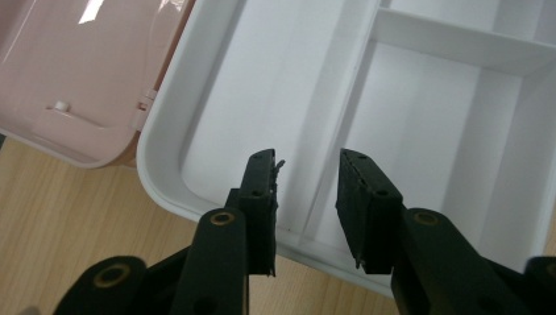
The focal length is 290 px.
| front-most of the surface at x=106, y=270, the long divider @ x=341, y=111 | surface at x=106, y=270 |
| the surface at x=312, y=65 z-depth (centimetres) | 14 |
| distance from the long divider @ x=341, y=111 to the surface at x=312, y=65 (centimetres) | 3 |
| real distance the surface at x=373, y=298 to the surface at x=374, y=95 (centimetres) | 16 |
